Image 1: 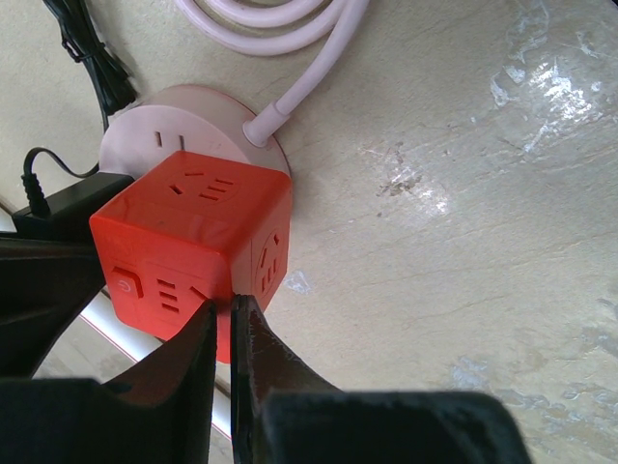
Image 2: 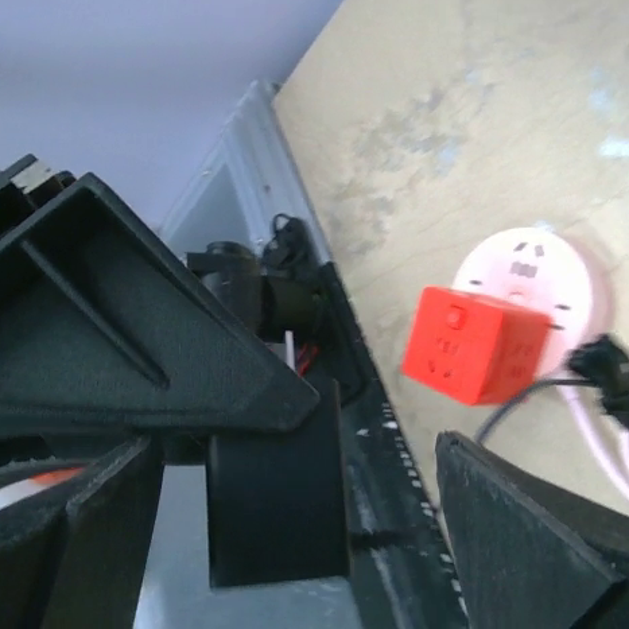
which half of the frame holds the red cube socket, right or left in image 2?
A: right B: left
A
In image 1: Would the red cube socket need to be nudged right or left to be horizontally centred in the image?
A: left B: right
B
